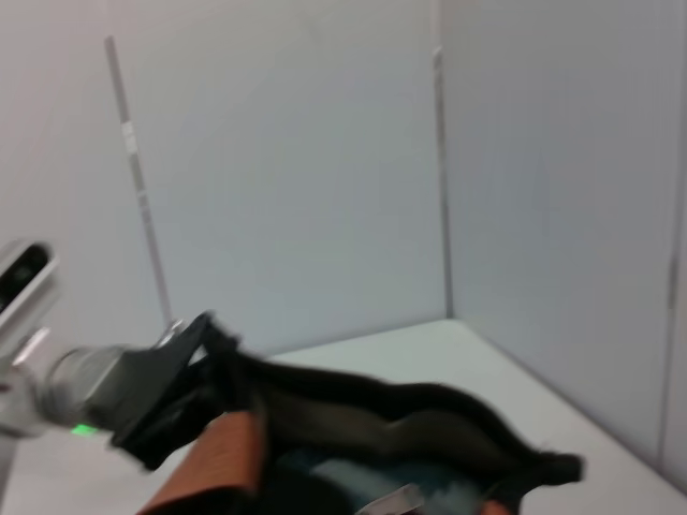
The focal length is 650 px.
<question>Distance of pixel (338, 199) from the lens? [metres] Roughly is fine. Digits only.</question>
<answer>0.87</answer>
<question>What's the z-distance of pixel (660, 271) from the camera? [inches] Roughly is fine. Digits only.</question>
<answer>23</answer>
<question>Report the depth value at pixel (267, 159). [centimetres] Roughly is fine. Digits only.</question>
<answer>83</answer>
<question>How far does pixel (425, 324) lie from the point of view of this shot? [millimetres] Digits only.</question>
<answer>957</answer>
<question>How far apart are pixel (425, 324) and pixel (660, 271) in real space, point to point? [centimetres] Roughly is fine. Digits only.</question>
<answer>42</answer>
